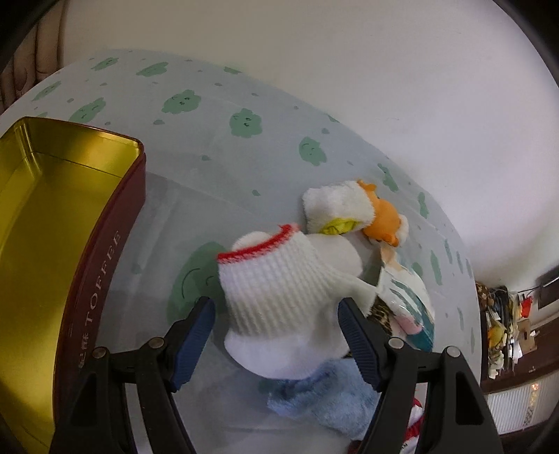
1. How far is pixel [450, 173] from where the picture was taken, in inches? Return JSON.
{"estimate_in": 14.5}
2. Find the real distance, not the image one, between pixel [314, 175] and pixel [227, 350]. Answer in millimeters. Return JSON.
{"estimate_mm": 214}
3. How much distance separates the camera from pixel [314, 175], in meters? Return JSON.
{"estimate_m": 0.253}
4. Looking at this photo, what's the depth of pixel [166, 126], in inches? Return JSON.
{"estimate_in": 7.5}
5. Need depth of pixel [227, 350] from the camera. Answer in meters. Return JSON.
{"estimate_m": 0.128}
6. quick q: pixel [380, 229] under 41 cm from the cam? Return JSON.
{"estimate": true}
